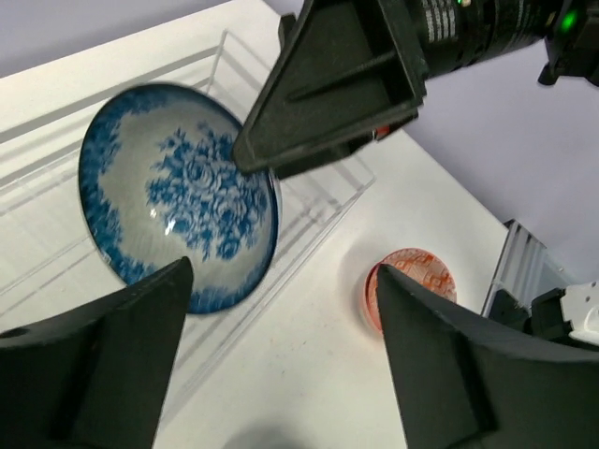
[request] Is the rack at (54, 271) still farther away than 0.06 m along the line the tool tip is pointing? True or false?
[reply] true
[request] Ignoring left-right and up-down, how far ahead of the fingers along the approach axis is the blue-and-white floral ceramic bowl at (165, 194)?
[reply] 7.0 cm
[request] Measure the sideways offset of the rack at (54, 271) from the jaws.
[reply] 24.3 cm left
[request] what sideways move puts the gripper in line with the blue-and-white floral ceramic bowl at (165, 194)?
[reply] 7.3 cm left
